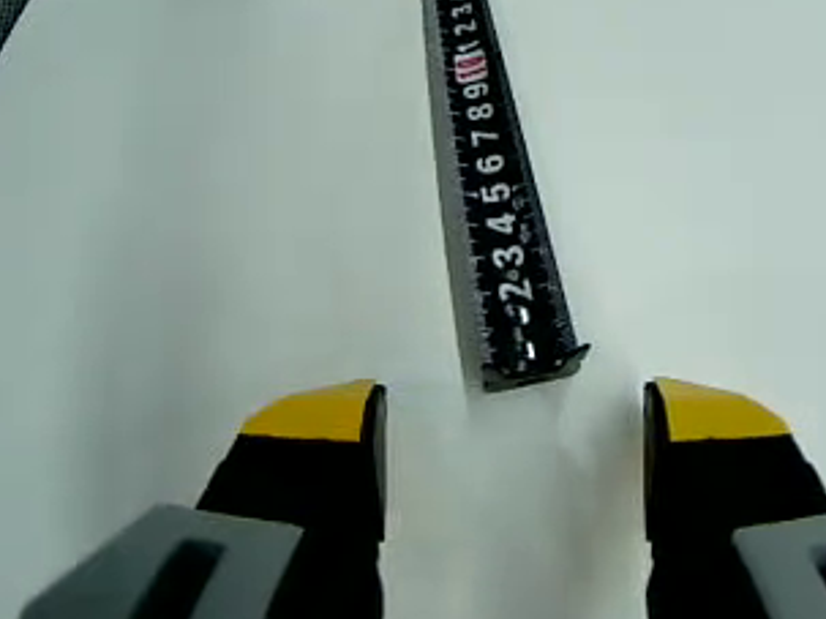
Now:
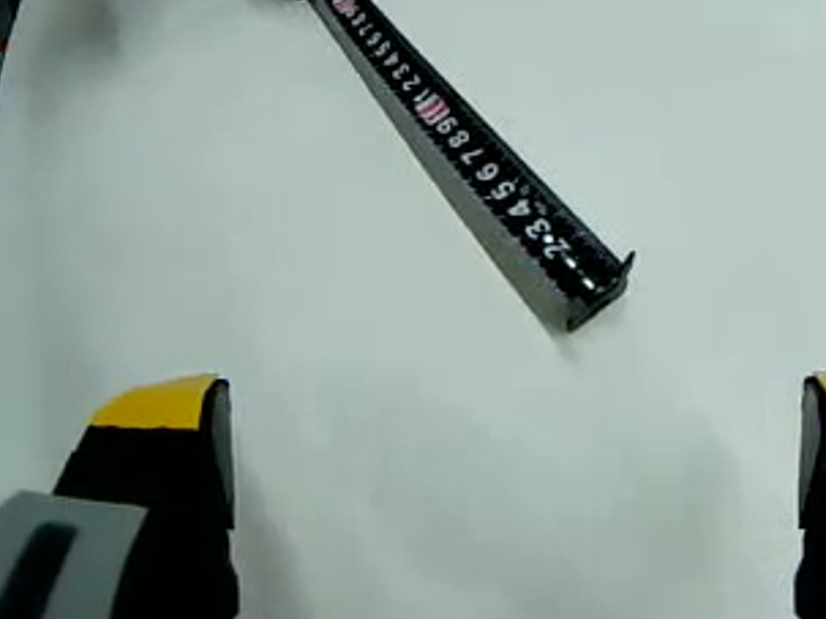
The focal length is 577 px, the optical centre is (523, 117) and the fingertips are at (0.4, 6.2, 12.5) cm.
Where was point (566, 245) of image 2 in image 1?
[529, 291]
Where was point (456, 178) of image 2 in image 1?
[453, 160]
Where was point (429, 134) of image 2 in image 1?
[451, 95]
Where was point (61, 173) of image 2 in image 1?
[113, 8]
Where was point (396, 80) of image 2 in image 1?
[451, 19]
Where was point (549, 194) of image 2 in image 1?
[540, 221]
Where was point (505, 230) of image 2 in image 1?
[470, 245]
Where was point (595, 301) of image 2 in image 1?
[525, 378]
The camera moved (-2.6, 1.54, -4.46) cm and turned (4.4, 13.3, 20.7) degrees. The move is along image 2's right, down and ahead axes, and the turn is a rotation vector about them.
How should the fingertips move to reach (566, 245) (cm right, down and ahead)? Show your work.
Match in image 1: (529, 291)
Lens distortion: small
Without the rotation = (529, 291) rotated by (-4.4, -13.3, -20.7) degrees = (467, 353)
Disparity in y = 353 - 245 = 108 px
Pixels from centre = 353 - 117 = 236 px
Depth = (focal length · move down - pixels from centre · move ahead) / disparity = (577 · 1.54 - 236 · (-4.46)) / 108 = (888.58 - (-1052.56)) / 108 = 1941.14 / 108 = 18.0 cm
Right of the camera = (x - centre x) · depth / focal length = (566 - 523) · 18.0 / 577 = 1.3 cm
Down from the camera = (y - centre y) · depth / focal length = (245 - 117) · 18.0 / 577 = 4.0 cm
From the fingertips = (right, down, depth) - fingertips = (1.3, 4.0, 18.0) - (0.4, 6.2, 12.5) = (0.9, -2.2, 5.5) cm
Is that point where the fingertips would close? no
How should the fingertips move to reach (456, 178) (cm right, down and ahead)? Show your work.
Match in image 1: (453, 160)
Lens distortion: small
Without the rotation = (453, 160) rotated by (-4.4, -13.3, -20.7) degrees = (342, 256)
Disparity in x = 342 - 456 = -114 px
Pixels from centre = 342 - 523 = -181 px
Depth = (focal length · move right - pixels from centre · move ahead) / disparity = (577 · (-2.6) - (-181) · (-4.46)) / (-114) = (-1500.2 - 807.26) / (-114) = -2307.46 / (-114) = 20.2 cm
Right of the camera = (x - centre x) · depth / focal length = (456 - 523) · 20.2 / 577 = -2.3 cm
Down from the camera = (y - centre y) · depth / focal length = (178 - 117) · 20.2 / 577 = 2.1 cm
From the fingertips = (right, down, depth) - fingertips = (-2.3, 2.1, 20.2) - (0.4, 6.2, 12.5) = (-2.7, -4.1, 7.7) cm
Is that point where the fingertips would close? no
